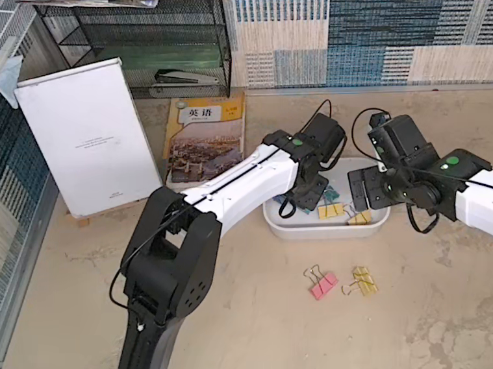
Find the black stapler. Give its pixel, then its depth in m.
(167, 74), 1.124 m
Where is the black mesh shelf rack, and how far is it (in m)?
(175, 48), 1.115 m
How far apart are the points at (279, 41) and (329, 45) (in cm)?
12.0
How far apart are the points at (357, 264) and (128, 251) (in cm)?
49.3
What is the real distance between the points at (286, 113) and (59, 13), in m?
0.552
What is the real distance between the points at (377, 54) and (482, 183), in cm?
66.3
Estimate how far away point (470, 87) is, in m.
1.259
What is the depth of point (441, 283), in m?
0.919
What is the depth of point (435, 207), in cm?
61.3
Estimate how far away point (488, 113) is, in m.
1.184
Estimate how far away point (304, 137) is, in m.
0.785
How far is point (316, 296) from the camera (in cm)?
89.4
